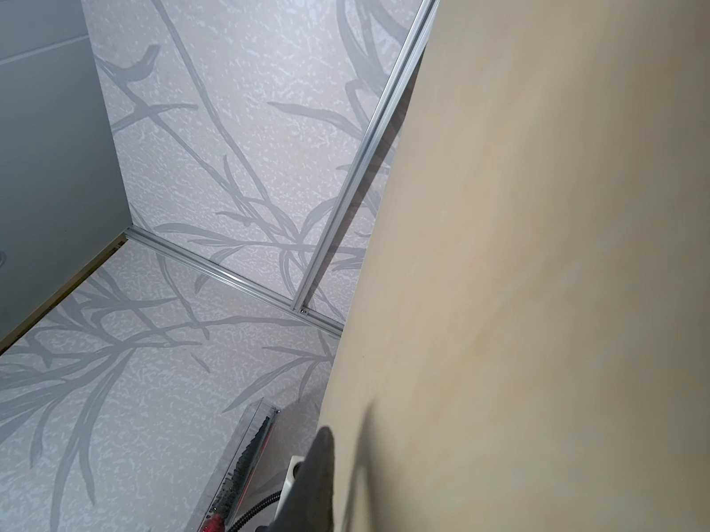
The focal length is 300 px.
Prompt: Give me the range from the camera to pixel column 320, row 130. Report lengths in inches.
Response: 23.1 inches, roughly.

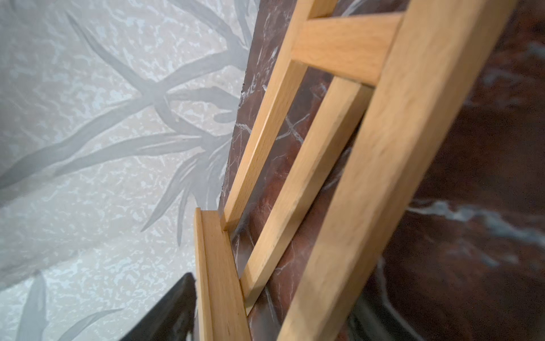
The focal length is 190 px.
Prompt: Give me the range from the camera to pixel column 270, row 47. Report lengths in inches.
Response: 8.4 inches, roughly.

